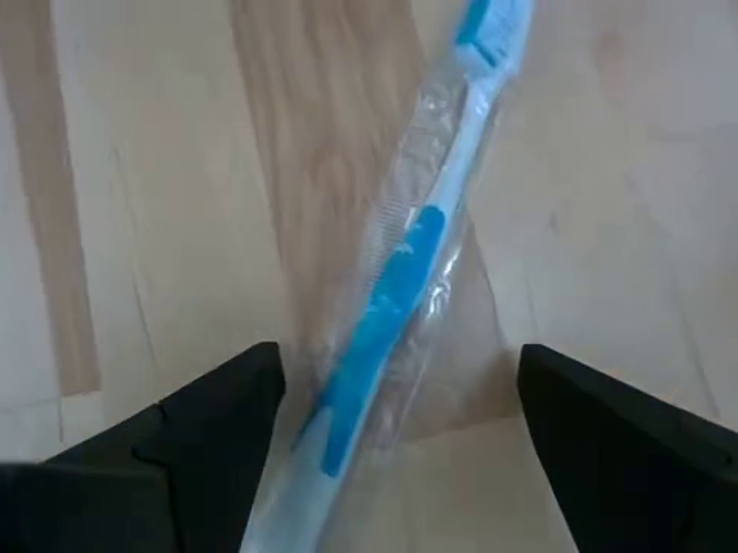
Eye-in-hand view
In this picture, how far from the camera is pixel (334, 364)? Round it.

10 cm

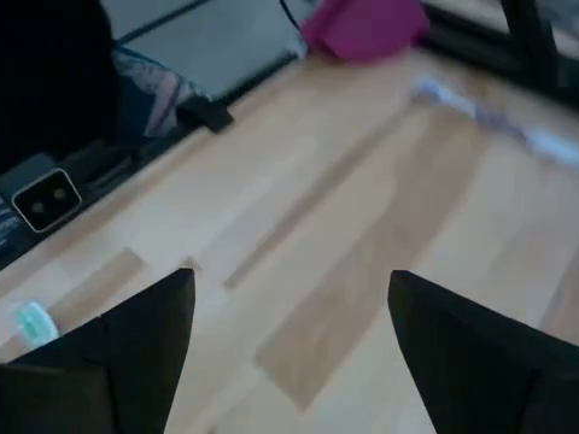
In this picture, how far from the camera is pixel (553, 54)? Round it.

41 cm

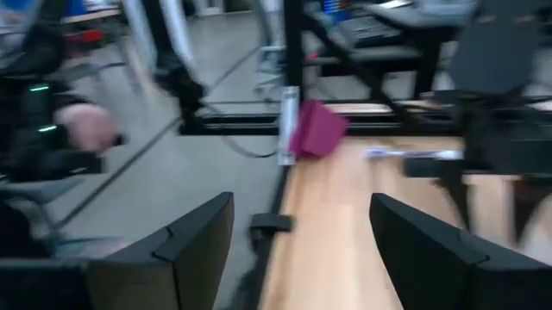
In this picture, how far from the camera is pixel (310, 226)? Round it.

38 cm

